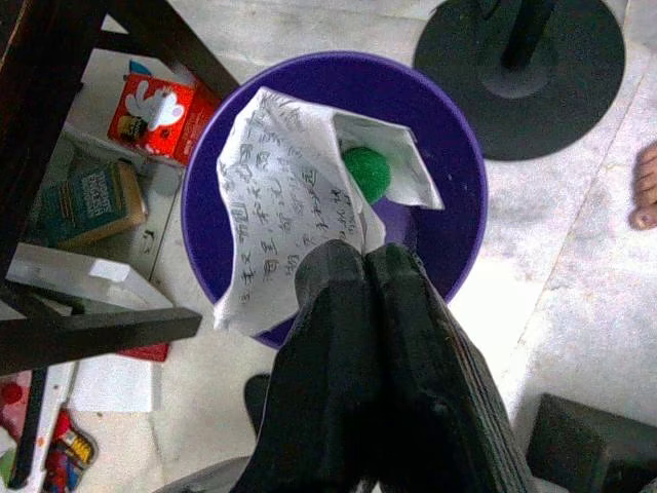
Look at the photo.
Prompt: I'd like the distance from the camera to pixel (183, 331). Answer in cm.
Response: 65.4

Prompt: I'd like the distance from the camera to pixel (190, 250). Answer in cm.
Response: 38.9

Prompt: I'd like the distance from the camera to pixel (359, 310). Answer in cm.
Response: 6.8

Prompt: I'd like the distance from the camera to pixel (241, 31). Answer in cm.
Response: 73.2

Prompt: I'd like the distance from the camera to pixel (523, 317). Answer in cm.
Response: 60.7

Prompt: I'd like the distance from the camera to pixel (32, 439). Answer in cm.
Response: 67.7

